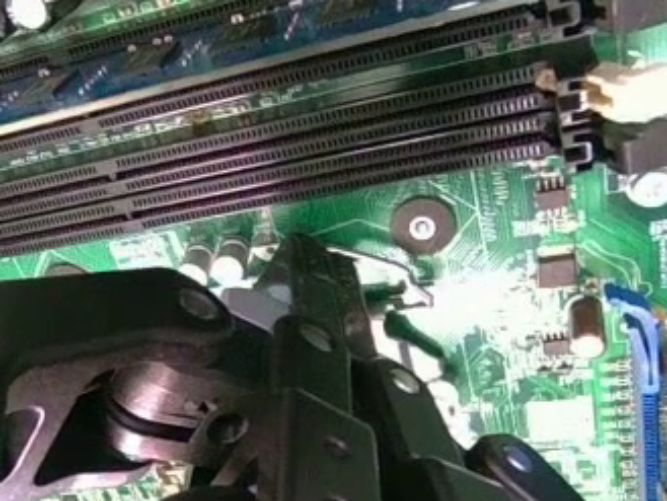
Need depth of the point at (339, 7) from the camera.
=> 11 cm.
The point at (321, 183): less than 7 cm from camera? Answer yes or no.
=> No.
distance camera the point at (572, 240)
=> 15 cm.
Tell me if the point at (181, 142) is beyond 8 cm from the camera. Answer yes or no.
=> Yes.
